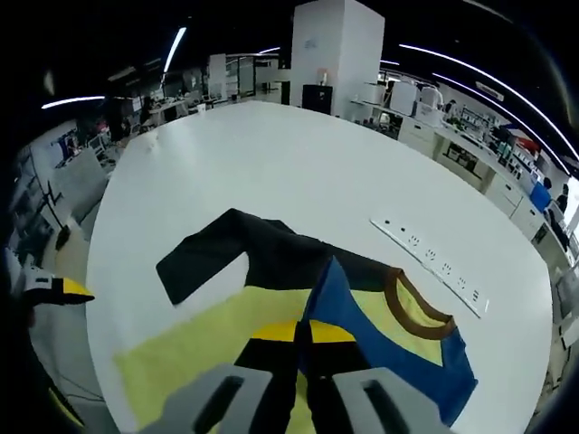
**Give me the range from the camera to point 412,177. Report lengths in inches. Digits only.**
19.1

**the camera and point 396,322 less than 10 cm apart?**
no

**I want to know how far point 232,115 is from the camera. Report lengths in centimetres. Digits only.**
95.7

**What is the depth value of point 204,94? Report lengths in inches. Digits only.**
161.8

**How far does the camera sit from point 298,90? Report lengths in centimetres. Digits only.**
230.3

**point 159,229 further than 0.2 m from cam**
yes

